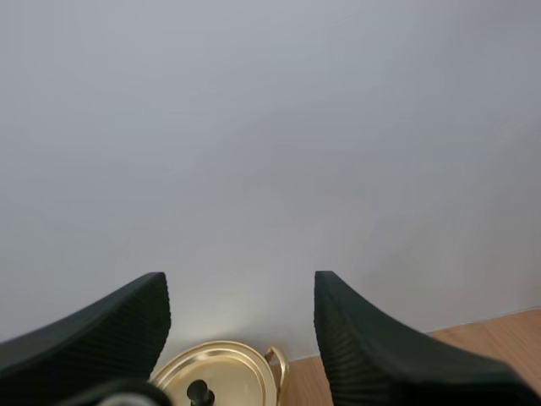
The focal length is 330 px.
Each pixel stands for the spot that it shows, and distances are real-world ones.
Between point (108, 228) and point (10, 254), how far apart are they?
11.5 centimetres

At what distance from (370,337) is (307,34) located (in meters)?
0.286

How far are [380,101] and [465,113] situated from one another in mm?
95

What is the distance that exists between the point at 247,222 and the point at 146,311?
27.2 centimetres

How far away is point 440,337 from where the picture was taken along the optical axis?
0.473 meters

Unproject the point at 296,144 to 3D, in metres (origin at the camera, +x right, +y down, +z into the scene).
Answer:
(0.020, -0.059, 0.337)

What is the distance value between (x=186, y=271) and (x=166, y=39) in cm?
25.3

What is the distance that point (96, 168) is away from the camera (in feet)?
1.073

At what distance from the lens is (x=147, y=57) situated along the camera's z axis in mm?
285

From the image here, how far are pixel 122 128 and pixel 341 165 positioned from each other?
0.223 meters

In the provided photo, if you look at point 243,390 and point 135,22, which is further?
point 243,390

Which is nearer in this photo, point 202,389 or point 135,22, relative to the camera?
point 135,22

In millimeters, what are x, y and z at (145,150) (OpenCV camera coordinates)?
(-129, -51, 323)

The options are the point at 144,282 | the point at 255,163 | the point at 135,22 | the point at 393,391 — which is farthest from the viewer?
the point at 255,163

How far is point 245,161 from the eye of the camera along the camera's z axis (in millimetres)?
340

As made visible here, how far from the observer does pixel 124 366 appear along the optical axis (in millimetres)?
89

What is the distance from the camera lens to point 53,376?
0.064m

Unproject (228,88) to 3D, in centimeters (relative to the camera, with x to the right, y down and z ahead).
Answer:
(-4.4, -10.6, 30.5)

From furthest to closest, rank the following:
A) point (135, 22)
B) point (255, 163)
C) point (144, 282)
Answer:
point (255, 163)
point (135, 22)
point (144, 282)

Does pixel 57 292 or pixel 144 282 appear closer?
pixel 144 282

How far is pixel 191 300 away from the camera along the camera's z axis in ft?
1.372

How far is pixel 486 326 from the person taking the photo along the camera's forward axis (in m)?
0.474

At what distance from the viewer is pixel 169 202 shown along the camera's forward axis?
0.352 m
